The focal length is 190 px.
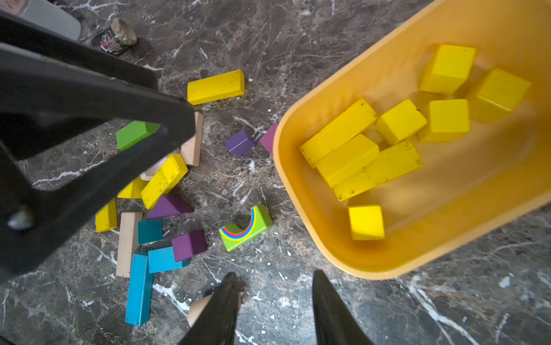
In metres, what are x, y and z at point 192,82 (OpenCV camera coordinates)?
(-0.126, -0.128, 0.299)

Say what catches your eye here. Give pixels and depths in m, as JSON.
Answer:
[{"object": "tilted yellow bar", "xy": [164, 180], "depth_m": 0.280}, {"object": "orange-yellow bowl", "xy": [372, 273], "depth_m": 0.154}]

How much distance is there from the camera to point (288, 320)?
0.755 ft

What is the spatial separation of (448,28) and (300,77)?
0.510 feet

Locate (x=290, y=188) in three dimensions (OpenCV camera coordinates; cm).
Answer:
(1.6, 1.5, 18.1)

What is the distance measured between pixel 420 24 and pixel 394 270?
0.201 metres

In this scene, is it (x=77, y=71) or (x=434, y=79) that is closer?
(x=77, y=71)

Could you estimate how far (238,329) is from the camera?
24.5 cm

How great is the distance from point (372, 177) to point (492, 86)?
0.410 feet

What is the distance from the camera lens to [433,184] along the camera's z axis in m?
0.202

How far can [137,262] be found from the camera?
285 millimetres

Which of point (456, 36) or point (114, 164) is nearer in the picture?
point (114, 164)

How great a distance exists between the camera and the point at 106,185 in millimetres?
76

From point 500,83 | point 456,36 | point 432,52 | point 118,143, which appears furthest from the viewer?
point 118,143

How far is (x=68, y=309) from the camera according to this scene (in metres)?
0.334

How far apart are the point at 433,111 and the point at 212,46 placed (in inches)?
12.50

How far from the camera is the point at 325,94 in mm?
195

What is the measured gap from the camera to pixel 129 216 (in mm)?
302
